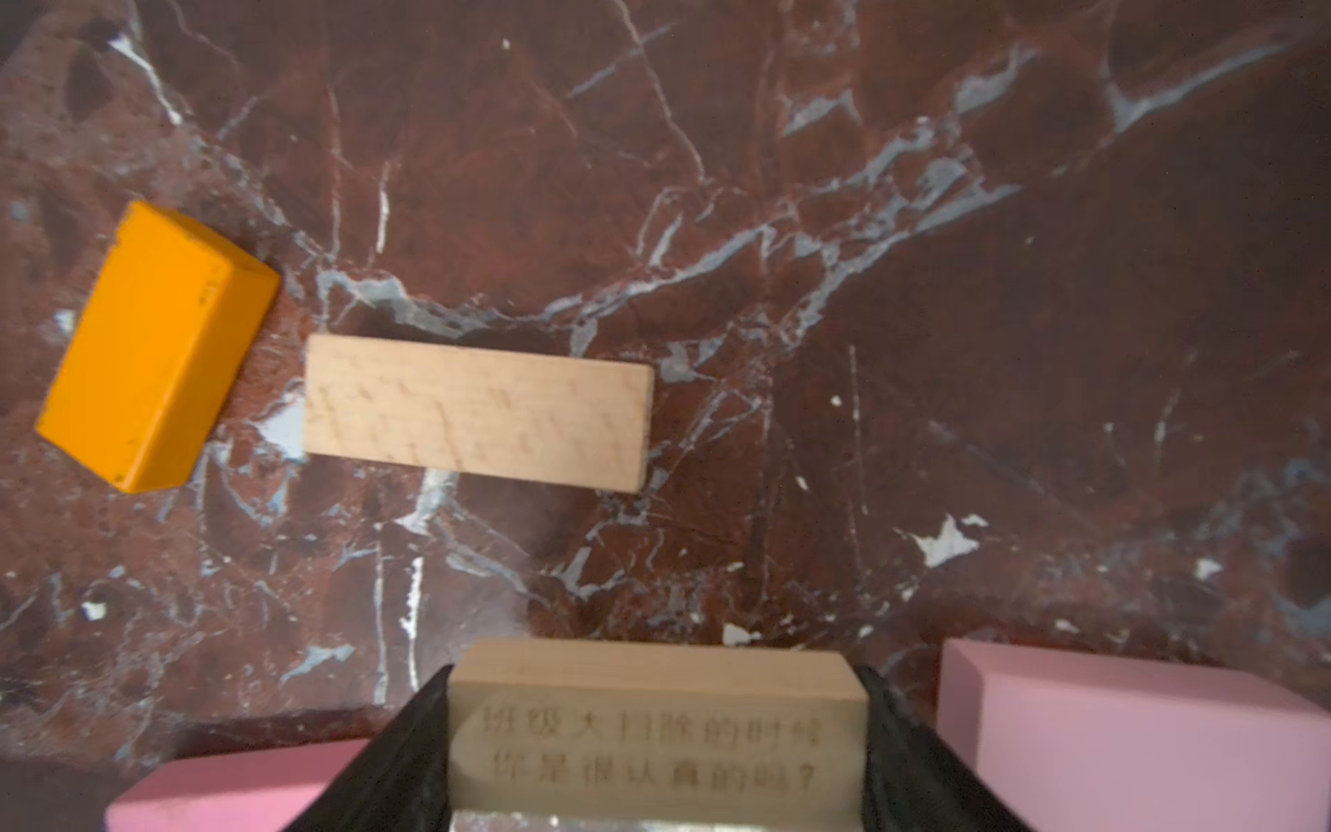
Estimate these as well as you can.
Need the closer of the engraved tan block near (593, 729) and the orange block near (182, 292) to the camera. The engraved tan block
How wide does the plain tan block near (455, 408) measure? 2.4cm
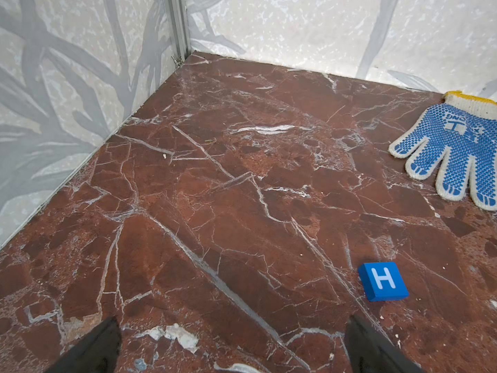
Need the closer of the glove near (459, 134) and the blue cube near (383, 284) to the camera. The blue cube
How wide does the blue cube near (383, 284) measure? 3.5cm
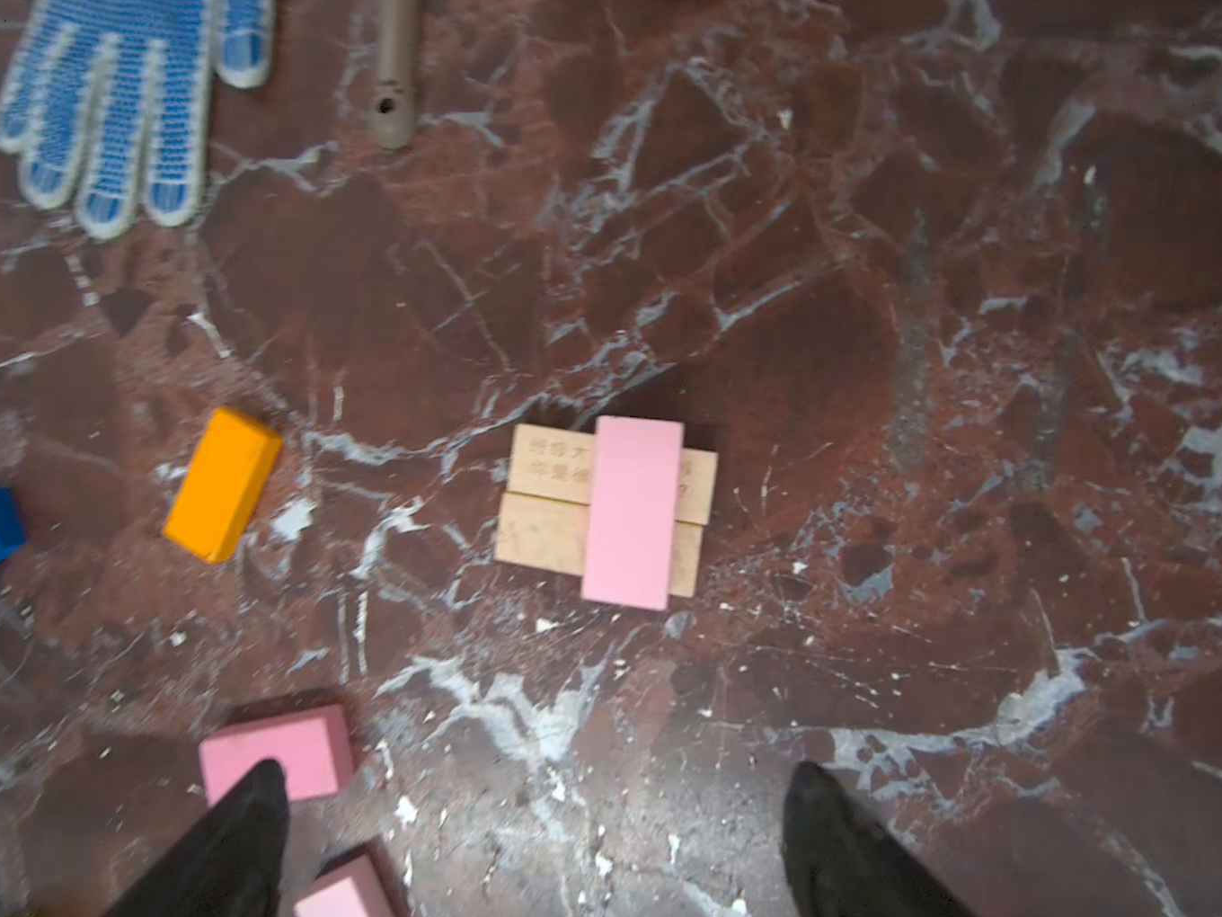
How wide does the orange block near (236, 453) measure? 3.2cm
